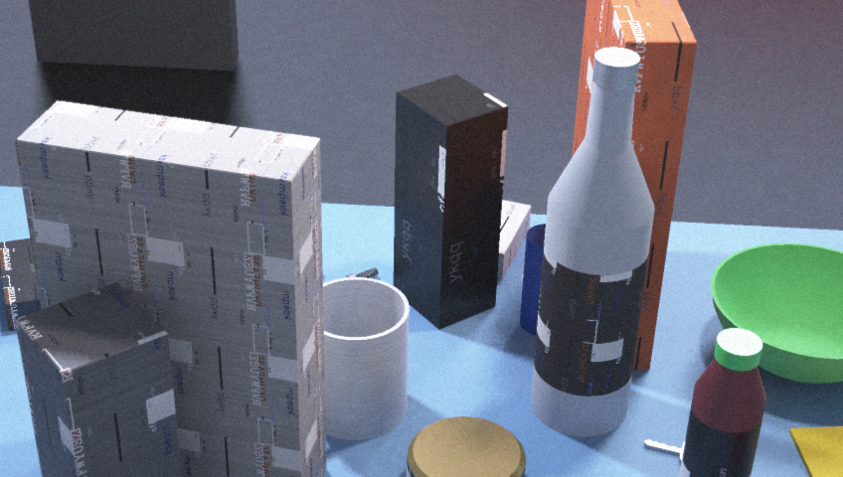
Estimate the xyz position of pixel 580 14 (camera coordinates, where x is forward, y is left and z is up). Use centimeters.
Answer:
(392.3, -45.6, 64.5)

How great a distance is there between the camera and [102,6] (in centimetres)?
348.0

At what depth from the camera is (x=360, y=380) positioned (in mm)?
1002

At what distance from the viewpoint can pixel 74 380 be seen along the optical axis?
0.808 m

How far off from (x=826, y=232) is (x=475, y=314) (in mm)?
370

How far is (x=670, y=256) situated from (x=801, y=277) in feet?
0.421

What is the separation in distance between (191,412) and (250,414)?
1.71 inches

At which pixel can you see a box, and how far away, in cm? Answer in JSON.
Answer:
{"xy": [448, 198], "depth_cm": 108.6}

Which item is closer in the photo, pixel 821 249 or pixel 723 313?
pixel 723 313

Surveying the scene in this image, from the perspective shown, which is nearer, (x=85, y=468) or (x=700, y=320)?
(x=85, y=468)

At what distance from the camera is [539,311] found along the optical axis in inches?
40.23

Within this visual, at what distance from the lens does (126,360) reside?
82.6cm

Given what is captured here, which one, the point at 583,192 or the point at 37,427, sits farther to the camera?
the point at 583,192

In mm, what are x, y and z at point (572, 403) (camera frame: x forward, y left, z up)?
(1028, -114, -125)

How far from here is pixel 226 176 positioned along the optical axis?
2.689ft

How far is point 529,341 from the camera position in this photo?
1.143 m

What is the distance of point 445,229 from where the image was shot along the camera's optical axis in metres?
1.100

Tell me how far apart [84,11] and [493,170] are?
261.5cm
